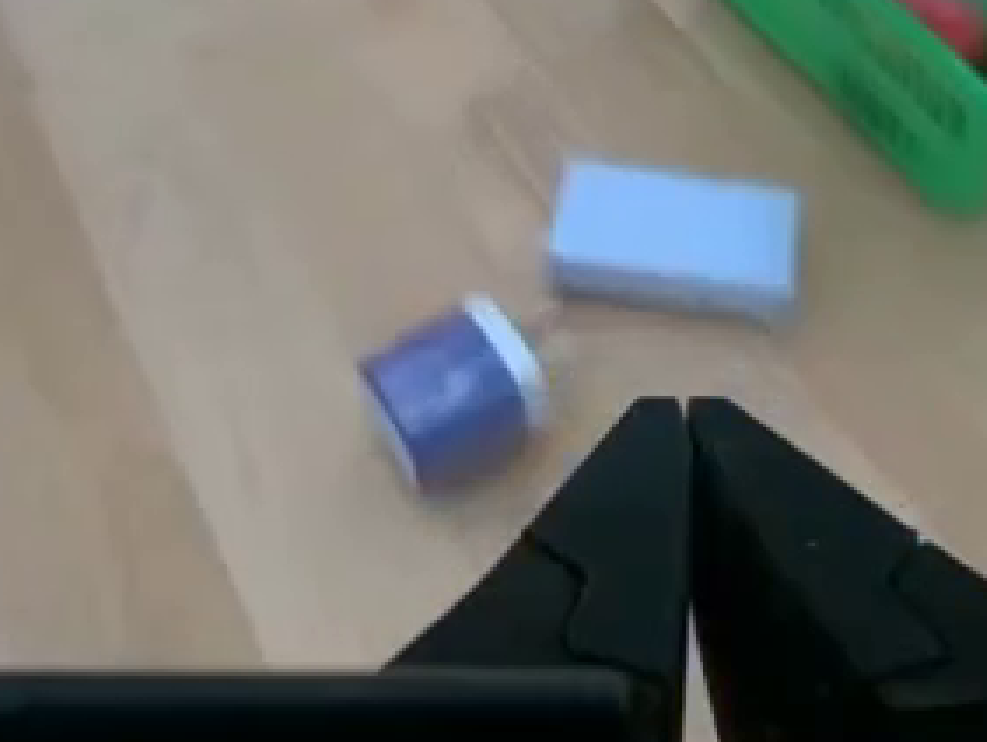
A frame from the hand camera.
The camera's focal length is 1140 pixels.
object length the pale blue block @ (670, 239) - 2.4 in
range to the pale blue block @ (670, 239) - 11.4 in
